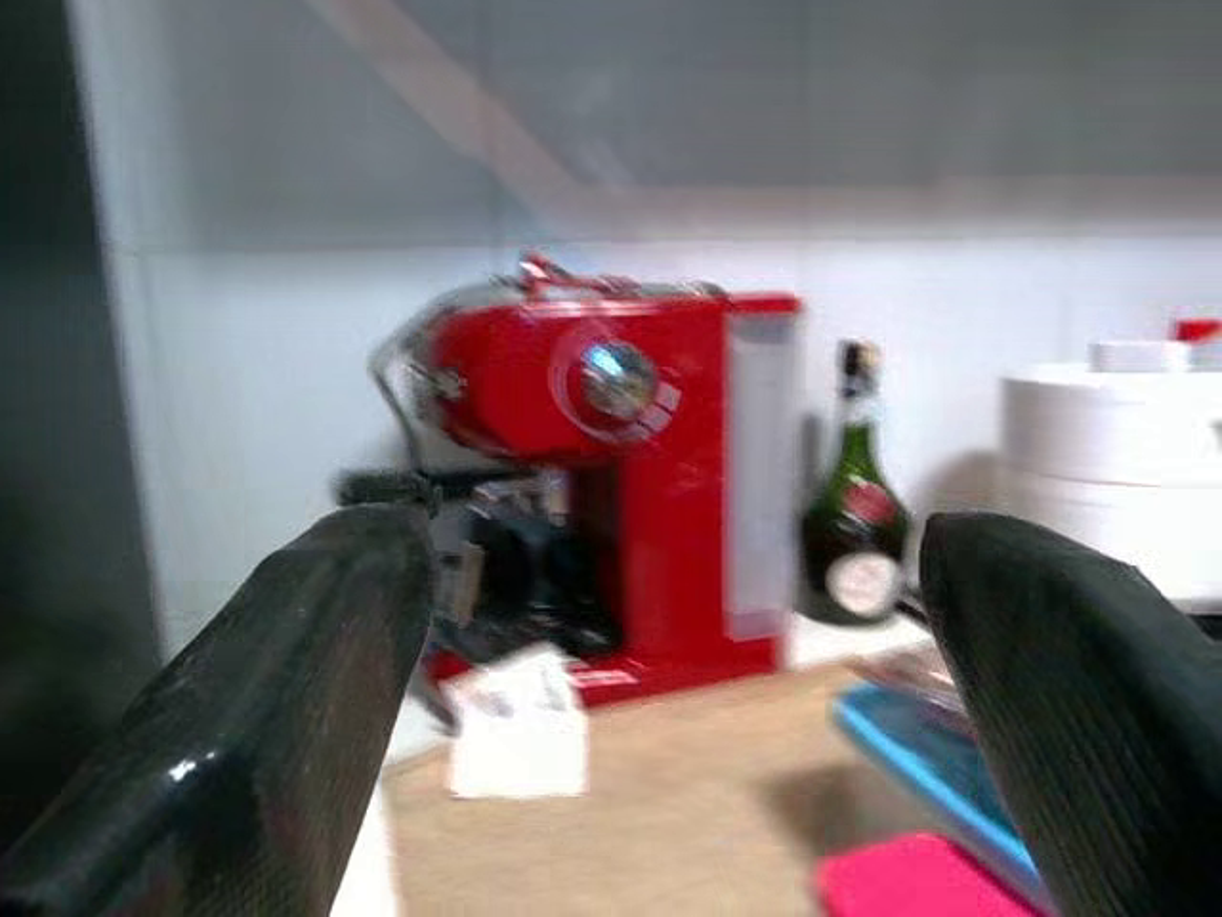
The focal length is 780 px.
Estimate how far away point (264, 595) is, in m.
0.071
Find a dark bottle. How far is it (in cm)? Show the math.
Location: (854, 526)
Edge pixels: (855, 341), (855, 623)
Size in the image = 623 - 341 = 282 px
Actual size ≈ 23.7 cm
Depth = focal length × actual size / size in the image = 780 × 23.7 / 282 = 65.6 cm
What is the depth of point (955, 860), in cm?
26.3
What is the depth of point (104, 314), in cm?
56.2
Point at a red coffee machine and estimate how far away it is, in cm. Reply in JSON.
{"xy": [646, 392], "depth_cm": 48.7}
